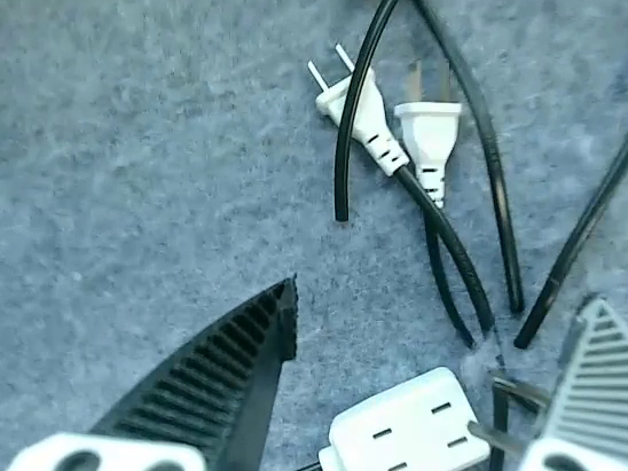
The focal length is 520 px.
measured depth of point (416, 351):
192mm
Distance (the squat loose plug at pixel (430, 133), the slim loose plug at pixel (358, 109)):
27mm
point (227, 461) range from camera:
85mm
line length the white outlet socket at pixel (401, 442) to point (552, 235):
89mm
viewer distance to the slim loose plug at pixel (358, 109):
184mm
